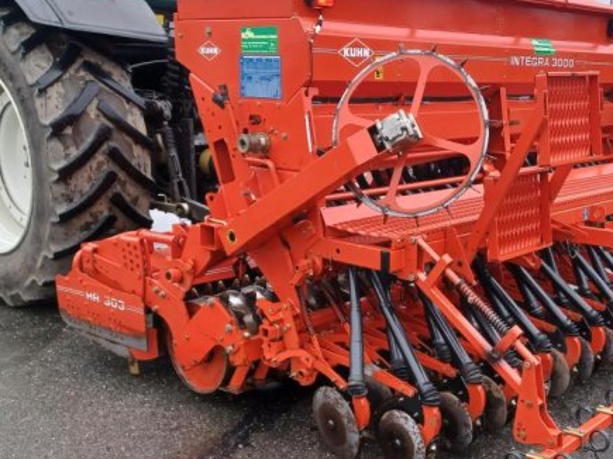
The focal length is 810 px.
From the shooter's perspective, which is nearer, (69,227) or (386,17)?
(386,17)

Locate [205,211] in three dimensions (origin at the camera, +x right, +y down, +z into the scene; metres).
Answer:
(-0.46, -0.08, 3.78)

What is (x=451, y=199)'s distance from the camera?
8.26 ft

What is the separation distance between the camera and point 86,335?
3.68 m

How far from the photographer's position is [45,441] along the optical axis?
313cm

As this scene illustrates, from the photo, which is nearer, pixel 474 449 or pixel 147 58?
pixel 474 449

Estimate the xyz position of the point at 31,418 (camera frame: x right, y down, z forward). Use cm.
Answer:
(-108, 75, 333)

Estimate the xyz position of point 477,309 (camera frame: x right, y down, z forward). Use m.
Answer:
(0.59, 0.27, 2.72)

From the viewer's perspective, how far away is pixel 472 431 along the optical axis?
2.65m

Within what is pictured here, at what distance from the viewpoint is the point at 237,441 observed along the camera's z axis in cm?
304

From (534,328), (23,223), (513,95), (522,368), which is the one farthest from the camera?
(23,223)

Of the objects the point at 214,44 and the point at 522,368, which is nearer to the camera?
the point at 522,368

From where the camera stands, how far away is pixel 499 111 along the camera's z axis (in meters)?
2.85

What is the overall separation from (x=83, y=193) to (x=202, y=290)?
0.81 meters

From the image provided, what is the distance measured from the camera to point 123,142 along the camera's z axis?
3759 mm

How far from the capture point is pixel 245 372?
305cm

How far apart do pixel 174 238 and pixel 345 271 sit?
2.32ft

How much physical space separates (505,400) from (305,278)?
2.71 ft

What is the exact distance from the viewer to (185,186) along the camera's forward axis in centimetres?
401

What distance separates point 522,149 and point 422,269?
52 centimetres

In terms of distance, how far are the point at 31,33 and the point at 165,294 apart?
1490mm

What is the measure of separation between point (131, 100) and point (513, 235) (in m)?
1.90

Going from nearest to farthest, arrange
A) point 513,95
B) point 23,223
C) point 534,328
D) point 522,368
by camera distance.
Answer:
point 522,368
point 534,328
point 513,95
point 23,223
